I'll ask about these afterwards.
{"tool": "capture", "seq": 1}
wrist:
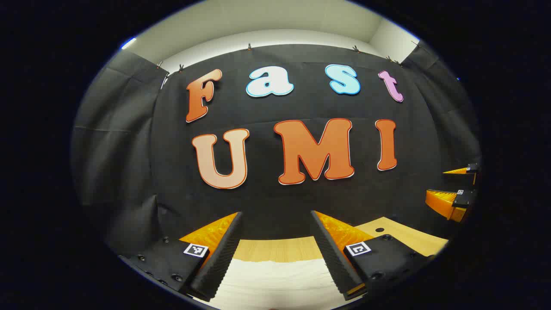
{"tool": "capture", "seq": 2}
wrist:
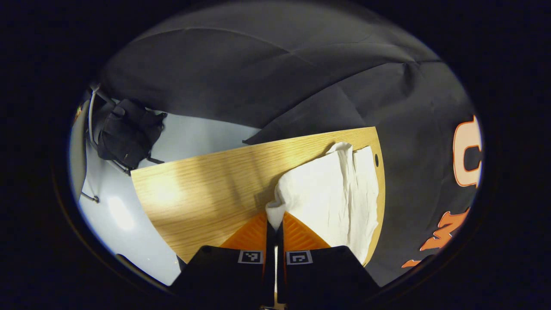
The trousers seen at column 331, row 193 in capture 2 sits 21.0 cm from the camera.
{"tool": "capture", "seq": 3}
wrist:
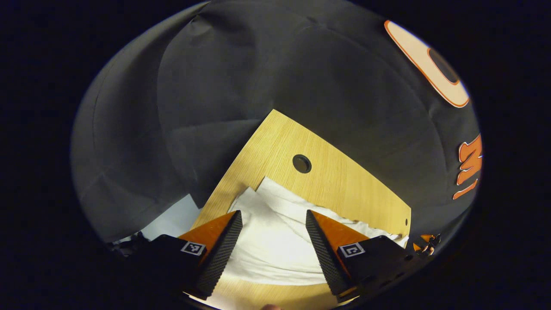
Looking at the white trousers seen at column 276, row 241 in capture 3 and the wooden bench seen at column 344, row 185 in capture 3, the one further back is the wooden bench.
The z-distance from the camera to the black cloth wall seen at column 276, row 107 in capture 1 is 67.0 cm.
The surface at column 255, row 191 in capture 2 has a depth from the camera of 14.3 cm.
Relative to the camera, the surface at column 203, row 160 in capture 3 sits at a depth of 47.8 cm.
